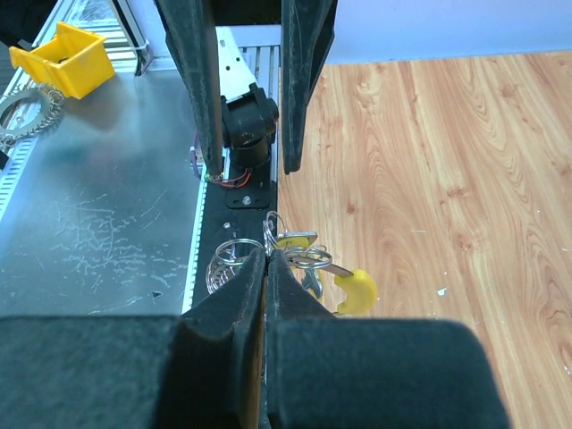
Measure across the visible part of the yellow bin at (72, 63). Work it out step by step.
Actual size ≈ 13.3 cm
Edges: (52, 86), (75, 27)
Size in the image = sqrt((75 - 52)^2 + (86 - 27)^2) = 63 px
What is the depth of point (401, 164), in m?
0.583
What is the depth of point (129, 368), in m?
0.030
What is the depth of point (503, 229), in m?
0.512
